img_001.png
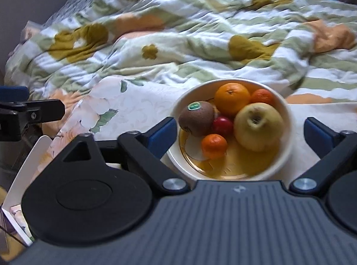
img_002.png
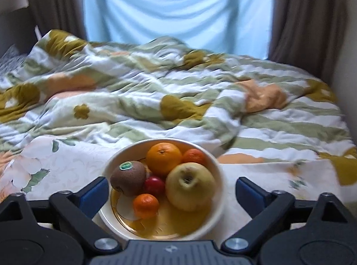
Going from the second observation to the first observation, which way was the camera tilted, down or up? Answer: Down.
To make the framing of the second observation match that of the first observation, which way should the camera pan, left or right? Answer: Left.
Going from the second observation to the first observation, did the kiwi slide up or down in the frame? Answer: Up.
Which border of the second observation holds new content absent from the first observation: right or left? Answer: Right.
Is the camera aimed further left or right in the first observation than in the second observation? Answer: Left.
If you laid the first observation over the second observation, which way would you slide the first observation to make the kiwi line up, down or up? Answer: Down.
